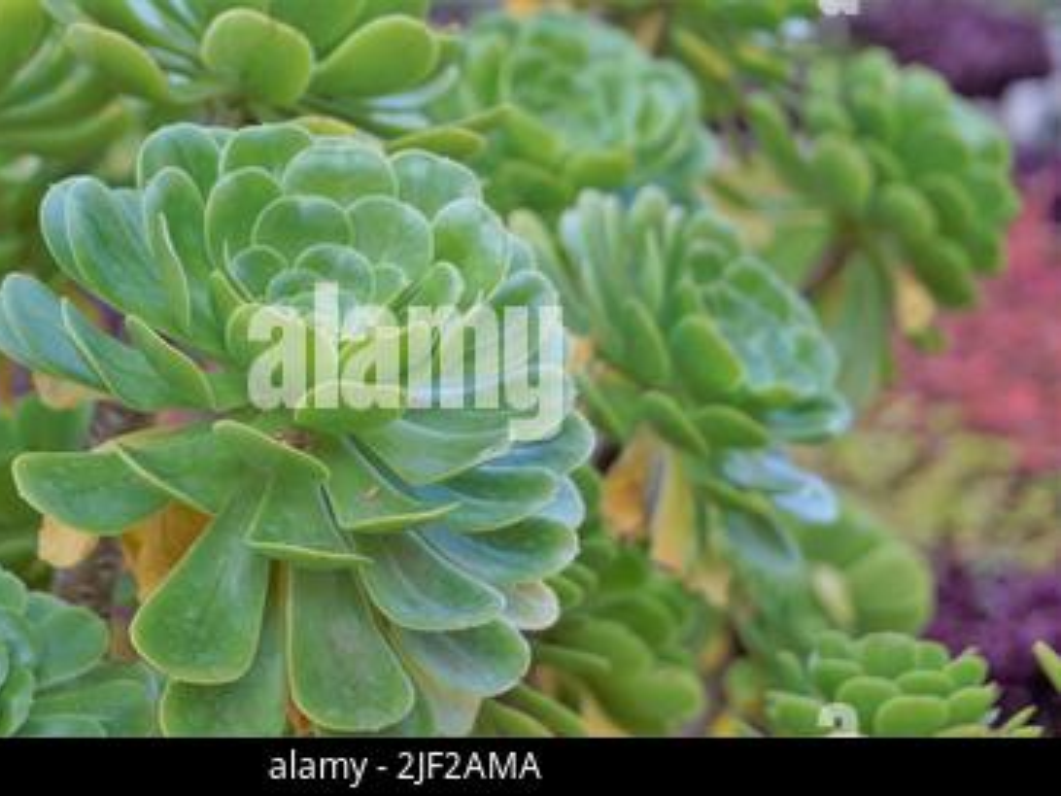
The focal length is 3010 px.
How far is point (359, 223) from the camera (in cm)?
101.8
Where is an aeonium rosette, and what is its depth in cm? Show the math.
Position in the image: (313, 424)
Endpoints: (173, 126), (453, 727)
Apparent span = √((453 − 173)² + (727 − 126)²) = 663 px
Real span ≈ 22.1 cm
Distance = focal length × real span / apparent span = 3010 × 22.1 / 663 = 100.3 cm
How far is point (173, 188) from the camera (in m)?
1.002
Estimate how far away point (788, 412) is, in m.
1.288
